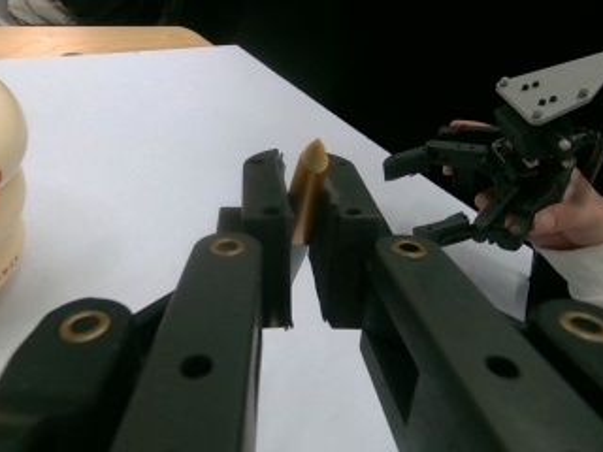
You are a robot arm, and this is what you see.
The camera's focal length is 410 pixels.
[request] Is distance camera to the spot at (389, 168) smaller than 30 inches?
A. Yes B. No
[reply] A
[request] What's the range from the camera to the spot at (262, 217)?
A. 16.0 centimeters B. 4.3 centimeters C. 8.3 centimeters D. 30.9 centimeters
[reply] C
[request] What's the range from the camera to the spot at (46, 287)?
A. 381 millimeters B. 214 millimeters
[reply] B
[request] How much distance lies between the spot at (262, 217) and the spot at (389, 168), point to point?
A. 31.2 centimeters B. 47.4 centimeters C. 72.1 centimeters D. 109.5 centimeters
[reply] A
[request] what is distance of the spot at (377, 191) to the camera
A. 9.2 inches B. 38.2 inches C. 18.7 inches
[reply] C
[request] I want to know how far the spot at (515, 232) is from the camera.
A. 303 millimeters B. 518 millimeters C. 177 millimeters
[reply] A
